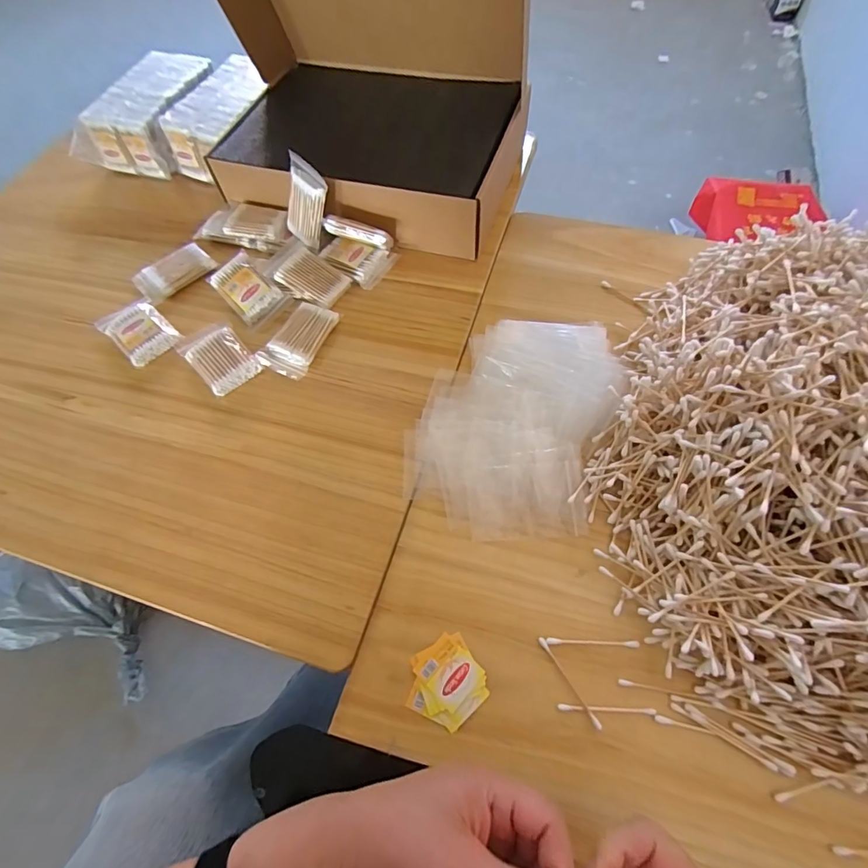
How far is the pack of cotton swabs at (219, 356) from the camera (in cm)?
50.3
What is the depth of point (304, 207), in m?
0.54
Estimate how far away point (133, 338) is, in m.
0.52
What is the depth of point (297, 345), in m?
0.50
